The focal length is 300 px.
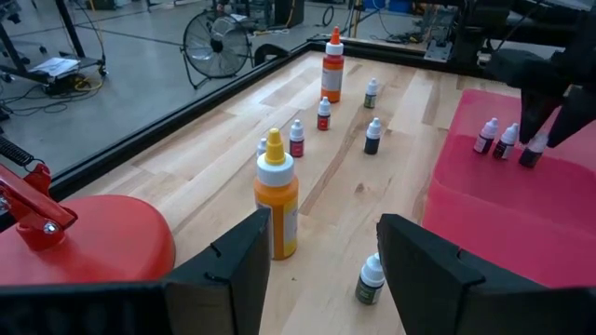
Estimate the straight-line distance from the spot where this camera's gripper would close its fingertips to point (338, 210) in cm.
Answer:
21.7

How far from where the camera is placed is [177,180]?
35.7 centimetres

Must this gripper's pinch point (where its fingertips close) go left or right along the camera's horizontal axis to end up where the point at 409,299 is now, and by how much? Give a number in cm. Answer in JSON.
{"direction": "right", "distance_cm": 1.9}

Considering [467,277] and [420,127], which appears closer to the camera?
[467,277]

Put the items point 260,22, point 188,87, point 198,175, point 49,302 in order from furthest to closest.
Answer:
point 260,22 → point 188,87 → point 198,175 → point 49,302

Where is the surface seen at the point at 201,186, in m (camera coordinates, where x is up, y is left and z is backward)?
(-0.019, 0.115, -0.349)

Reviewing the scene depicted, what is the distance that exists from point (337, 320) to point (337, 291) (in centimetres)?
2.4

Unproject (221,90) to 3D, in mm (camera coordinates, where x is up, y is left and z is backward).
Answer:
(140, 139, -528)

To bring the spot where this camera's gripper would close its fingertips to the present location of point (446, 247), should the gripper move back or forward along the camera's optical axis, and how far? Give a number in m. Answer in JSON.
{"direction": "back", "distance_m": 0.035}

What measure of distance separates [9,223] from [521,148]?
615 mm

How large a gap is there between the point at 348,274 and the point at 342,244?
33mm

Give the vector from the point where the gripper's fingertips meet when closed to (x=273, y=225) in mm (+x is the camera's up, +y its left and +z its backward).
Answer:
(-26, 32, -134)

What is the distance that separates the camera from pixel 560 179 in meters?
0.370

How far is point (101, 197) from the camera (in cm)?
28.8

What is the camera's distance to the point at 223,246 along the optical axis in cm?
7.6

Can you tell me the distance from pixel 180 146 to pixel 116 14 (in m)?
3.161

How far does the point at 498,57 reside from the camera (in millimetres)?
328

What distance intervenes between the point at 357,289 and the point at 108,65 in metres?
2.718

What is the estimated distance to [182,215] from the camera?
31.3 centimetres

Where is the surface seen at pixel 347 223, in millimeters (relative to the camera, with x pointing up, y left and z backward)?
(-55, -48, -309)

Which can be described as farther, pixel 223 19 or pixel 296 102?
pixel 223 19

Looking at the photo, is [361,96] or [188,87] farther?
[188,87]

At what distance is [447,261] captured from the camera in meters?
0.067

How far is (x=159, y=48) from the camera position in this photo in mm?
2589

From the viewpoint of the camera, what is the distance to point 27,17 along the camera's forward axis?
244.1cm

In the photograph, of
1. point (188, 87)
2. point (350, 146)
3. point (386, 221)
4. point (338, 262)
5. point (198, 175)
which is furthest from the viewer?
point (188, 87)

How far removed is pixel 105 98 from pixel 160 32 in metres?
1.112
